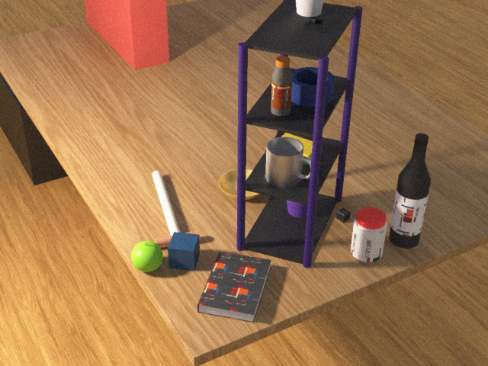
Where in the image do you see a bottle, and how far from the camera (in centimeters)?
(281, 87), 156.6 centimeters

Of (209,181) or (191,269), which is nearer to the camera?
(191,269)

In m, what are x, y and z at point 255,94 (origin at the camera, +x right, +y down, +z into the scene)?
(0.037, -0.300, 2.460)

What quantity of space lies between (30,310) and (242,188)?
1.346m

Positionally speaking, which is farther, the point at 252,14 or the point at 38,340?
the point at 252,14

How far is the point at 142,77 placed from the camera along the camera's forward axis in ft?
8.373

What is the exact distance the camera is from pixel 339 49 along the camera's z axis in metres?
2.764

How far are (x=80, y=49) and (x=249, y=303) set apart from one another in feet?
4.945

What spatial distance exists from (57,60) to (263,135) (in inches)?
35.42

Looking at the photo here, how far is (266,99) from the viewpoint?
166.7cm

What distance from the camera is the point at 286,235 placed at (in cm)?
182.8

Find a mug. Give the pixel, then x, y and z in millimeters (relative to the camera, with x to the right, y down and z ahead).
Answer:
[285, 165], at (95, -39, 1655)

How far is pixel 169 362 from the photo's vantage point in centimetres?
248.3

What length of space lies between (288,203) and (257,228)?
107 mm

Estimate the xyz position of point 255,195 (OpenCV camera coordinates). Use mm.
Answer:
(29, 33, 1928)

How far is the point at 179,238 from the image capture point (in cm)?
172.9

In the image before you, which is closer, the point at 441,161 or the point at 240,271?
the point at 240,271

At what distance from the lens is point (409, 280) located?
9.291ft

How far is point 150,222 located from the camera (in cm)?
187.9
